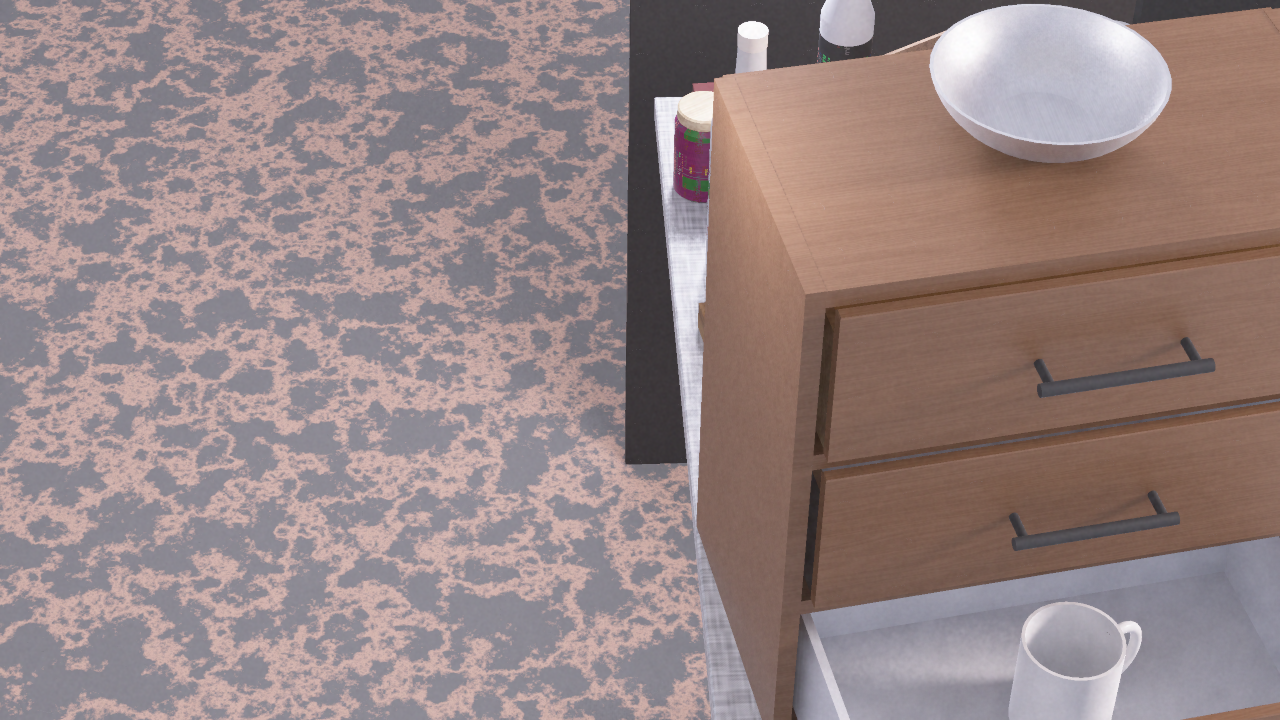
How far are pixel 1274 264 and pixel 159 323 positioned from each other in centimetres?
242.1

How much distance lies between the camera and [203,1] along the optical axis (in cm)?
460.4

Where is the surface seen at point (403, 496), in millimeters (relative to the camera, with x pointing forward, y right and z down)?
(3651, -351, 203)

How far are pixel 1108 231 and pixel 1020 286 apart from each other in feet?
0.273

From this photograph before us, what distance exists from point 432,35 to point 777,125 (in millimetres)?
2675

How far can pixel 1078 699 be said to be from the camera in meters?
2.054

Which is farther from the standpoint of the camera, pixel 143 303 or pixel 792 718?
pixel 143 303

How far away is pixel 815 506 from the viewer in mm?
1958

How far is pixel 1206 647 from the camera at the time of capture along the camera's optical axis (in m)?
2.197

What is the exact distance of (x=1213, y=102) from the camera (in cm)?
196.4

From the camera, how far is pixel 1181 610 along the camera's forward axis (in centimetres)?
223.0

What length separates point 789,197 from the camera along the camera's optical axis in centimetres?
186.8

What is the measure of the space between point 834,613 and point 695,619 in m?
1.308

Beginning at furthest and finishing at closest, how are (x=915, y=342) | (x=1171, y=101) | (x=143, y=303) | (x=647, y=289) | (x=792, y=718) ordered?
(x=143, y=303) → (x=647, y=289) → (x=792, y=718) → (x=1171, y=101) → (x=915, y=342)

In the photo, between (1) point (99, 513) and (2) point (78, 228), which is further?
(2) point (78, 228)

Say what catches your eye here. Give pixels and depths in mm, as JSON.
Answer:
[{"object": "bowl", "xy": [1049, 81], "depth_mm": 1973}]

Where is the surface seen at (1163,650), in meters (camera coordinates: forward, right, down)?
(2.194, 0.467, 0.259)

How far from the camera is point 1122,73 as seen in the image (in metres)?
1.950
